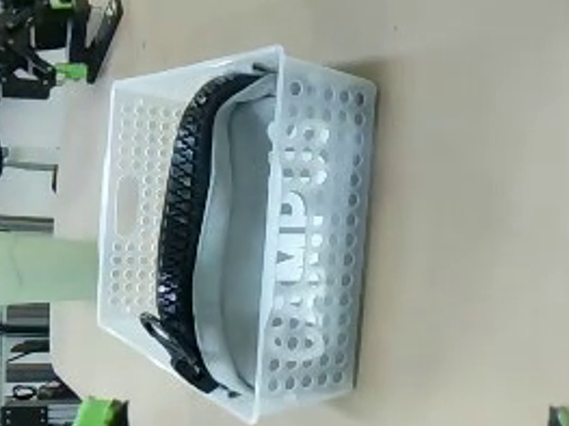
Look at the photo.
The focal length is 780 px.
[request] Distance of point (208, 422) from the lens? In centimeters, please. No need to be exact.
[reply] 64 cm.
[request] Compute the depth of point (442, 401) in camera coordinates. In centimeters, please. No need to be exact.
[reply] 41 cm.
[request] Checking: how far is point (239, 89) from my camera right now? In centimeters, please. No need to be exact.
[reply] 44 cm.
[request] What's the depth to point (314, 210)? In centimeters, please. No need to be exact.
[reply] 45 cm.
[request] What's the z-distance of point (303, 182) from the camera? In centimeters, please. No need to be exact.
[reply] 44 cm.
[request] how far away is point (392, 7) from the camera in this shot
In centimeters, please. No need to be exact.
[reply] 46 cm.
[request] Find the distance between point (278, 143) and the camera. In centimeters, please. No need to be exact.
[reply] 43 cm.
